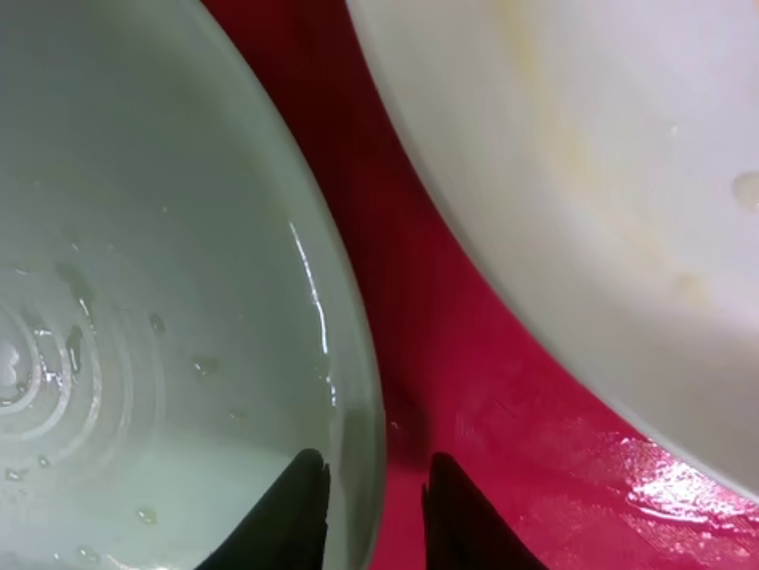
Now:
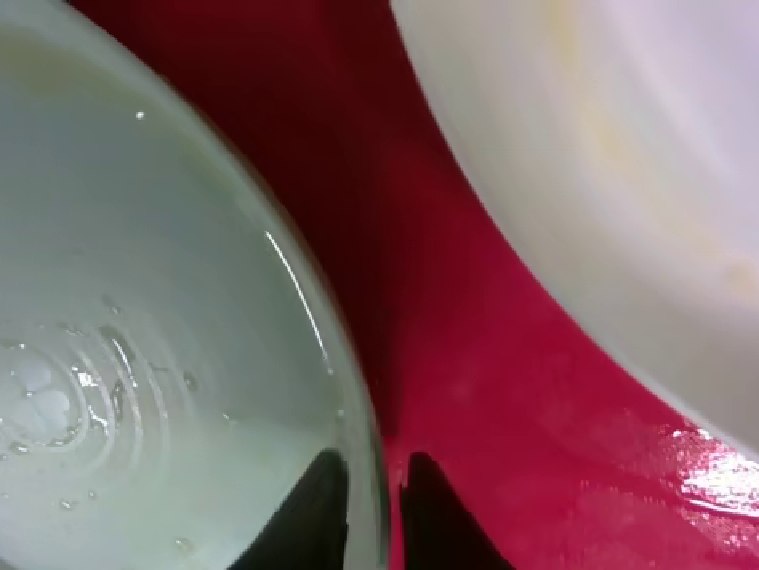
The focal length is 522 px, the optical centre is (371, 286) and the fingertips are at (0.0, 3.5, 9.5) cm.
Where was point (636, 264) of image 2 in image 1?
[588, 272]
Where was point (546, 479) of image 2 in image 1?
[499, 487]
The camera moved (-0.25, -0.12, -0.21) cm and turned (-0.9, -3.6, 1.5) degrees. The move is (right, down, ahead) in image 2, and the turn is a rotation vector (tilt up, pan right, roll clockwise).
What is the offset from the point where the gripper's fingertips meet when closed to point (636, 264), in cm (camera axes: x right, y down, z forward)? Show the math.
In image 1: (588, 272)
Lens distortion: small
With the camera's turn undone = (588, 272) rotated by (0.9, 3.6, -1.5) degrees = (627, 257)
Disparity in x = 627 - 636 = -9 px, too small to triangulate
Depth ≈ 7.8 cm
Right of the camera = (x - centre x) * depth / focal length = (636 - 371) * 7.8 / 522 = 4.0 cm
Down from the camera = (y - centre y) * depth / focal length = (264 - 286) * 7.8 / 522 = -0.3 cm
Offset = (right, down, depth) - fingertips = (4.0, -0.3, 7.8) - (0.0, 3.5, 9.5) = (4.0, -3.8, -1.7) cm
Would the fingertips close on that exact spot? no
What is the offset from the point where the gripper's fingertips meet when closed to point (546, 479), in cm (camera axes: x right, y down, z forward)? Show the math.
In image 1: (499, 487)
Lens distortion: small
With the camera's turn undone = (499, 487) rotated by (0.9, 3.6, -1.5) degrees = (539, 477)
Disparity in x = 539 - 546 = -7 px, too small to triangulate
Depth ≈ 10.2 cm
Right of the camera = (x - centre x) * depth / focal length = (546 - 371) * 10.2 / 522 = 3.4 cm
Down from the camera = (y - centre y) * depth / focal length = (479 - 286) * 10.2 / 522 = 3.8 cm
Offset = (right, down, depth) - fingertips = (3.4, 3.8, 10.2) - (0.0, 3.5, 9.5) = (3.4, 0.3, 0.7) cm
Would the fingertips close on that exact spot? maybe
